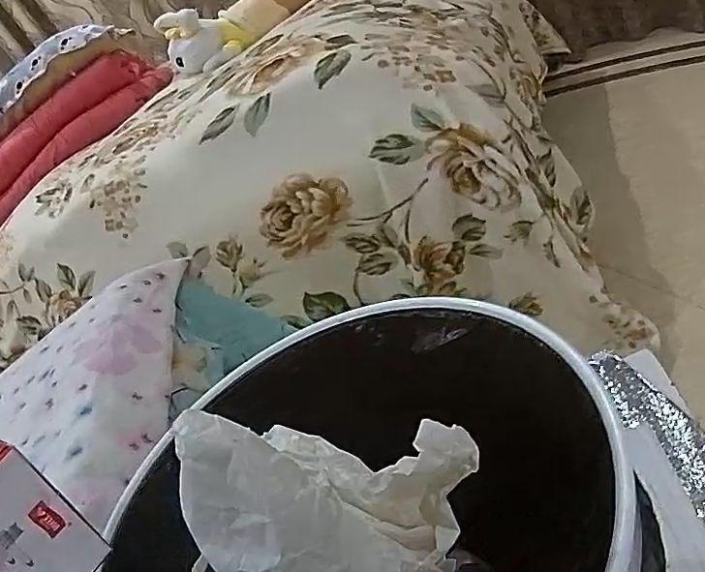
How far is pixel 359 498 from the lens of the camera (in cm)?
10.4

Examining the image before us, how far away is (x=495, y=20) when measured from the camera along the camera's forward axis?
1.133 meters

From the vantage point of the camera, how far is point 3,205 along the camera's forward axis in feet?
4.254

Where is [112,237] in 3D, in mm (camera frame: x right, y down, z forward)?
(-423, -101, 1009)

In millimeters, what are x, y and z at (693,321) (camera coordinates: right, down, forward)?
(457, 26, 711)

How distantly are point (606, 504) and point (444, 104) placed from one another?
2.197 ft

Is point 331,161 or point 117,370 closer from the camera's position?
point 117,370

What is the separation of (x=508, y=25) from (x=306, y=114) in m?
0.665

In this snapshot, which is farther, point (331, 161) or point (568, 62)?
point (568, 62)

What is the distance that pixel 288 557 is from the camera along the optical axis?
0.089 metres

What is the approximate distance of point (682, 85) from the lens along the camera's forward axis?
1.261m

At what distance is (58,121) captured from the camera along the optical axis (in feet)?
4.169

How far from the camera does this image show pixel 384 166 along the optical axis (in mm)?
776

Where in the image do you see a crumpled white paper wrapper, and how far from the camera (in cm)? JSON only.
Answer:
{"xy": [336, 562], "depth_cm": 9.2}

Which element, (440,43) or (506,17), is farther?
(506,17)

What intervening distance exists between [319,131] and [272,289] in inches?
10.54

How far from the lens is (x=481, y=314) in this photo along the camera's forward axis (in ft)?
0.700

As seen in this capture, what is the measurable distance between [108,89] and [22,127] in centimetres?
23.1
